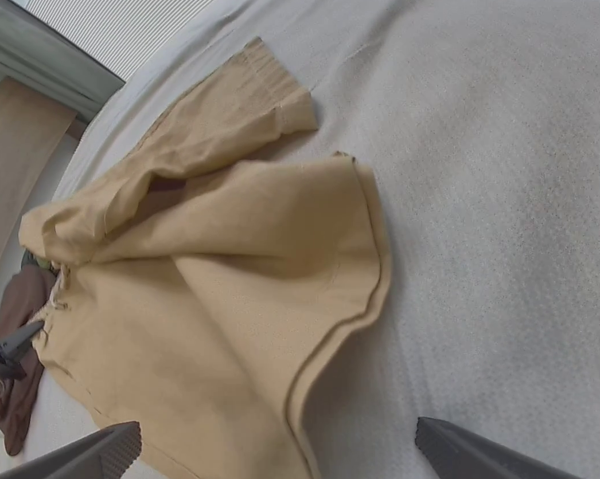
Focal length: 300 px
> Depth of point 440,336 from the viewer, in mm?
The depth is 88 mm.
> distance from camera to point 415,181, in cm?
12 cm from the camera.
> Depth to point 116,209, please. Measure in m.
It's 0.17 m away.
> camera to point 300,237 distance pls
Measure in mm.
Approximately 116 mm.
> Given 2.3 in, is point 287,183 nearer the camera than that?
No.
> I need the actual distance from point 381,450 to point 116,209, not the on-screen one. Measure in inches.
It's about 7 in.
